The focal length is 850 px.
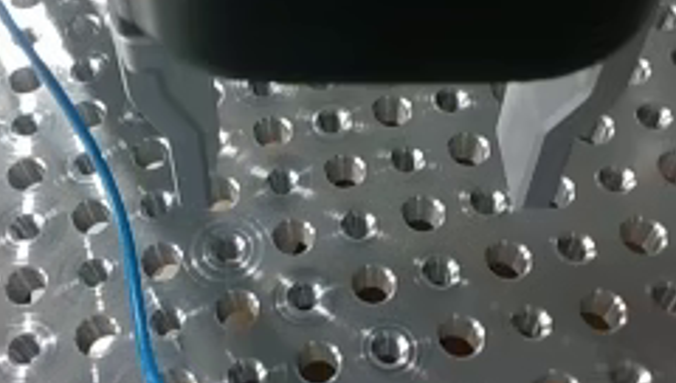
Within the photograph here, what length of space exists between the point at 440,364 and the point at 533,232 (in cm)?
3.6

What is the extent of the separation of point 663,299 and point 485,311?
36 millimetres

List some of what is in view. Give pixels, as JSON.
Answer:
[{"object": "cable", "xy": [114, 204]}]

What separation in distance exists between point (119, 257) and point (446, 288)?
0.069m

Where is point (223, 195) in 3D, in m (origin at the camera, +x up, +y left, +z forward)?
(-0.001, 0.026, 0.194)

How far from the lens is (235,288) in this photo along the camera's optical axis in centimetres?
17.6

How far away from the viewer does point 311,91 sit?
20.2cm

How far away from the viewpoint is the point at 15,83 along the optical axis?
0.683ft

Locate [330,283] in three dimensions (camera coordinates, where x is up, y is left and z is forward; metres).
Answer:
(-0.019, 0.001, 0.177)

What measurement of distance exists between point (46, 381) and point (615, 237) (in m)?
0.119

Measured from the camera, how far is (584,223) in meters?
0.183

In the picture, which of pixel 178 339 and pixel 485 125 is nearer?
pixel 178 339

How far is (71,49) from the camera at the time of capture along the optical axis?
0.695 ft

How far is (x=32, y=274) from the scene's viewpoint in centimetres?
18.1

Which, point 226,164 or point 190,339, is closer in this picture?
point 190,339

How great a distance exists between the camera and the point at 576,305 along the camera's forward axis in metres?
0.173

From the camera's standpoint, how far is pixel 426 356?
0.552 ft
